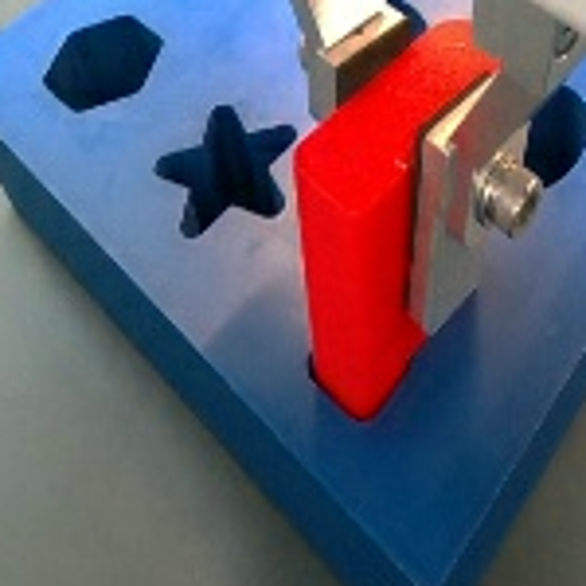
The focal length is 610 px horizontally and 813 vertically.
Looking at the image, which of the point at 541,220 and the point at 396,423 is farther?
the point at 541,220

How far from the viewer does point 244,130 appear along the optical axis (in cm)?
21.1

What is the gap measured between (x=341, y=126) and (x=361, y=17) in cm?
2.1

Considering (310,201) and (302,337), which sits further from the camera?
(302,337)

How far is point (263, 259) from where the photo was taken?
0.594 ft

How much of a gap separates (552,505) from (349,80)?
0.119 m

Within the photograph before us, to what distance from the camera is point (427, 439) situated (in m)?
0.146

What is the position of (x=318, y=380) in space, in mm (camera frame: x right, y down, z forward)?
(7, 17, 159)

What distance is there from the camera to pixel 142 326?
207mm

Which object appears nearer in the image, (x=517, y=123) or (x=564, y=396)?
(x=517, y=123)

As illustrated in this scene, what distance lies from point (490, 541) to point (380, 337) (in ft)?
0.189

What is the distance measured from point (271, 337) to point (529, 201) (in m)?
0.080

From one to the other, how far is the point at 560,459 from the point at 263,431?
0.100 meters

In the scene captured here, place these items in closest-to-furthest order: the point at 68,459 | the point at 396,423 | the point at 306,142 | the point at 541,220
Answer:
the point at 306,142 → the point at 396,423 → the point at 541,220 → the point at 68,459

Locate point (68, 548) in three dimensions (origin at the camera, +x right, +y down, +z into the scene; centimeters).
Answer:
(-7.1, 6.2, 19.8)

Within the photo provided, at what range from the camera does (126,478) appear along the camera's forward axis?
8.19 inches

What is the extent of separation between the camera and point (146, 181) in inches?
8.01

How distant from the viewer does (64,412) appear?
0.737 ft

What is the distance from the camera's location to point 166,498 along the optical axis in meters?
0.202

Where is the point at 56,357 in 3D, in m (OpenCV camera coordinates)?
(-0.087, 0.019, 0.237)

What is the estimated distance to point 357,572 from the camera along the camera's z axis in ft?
0.533

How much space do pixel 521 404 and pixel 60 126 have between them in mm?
167

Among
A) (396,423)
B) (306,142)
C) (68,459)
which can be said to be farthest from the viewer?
(68,459)
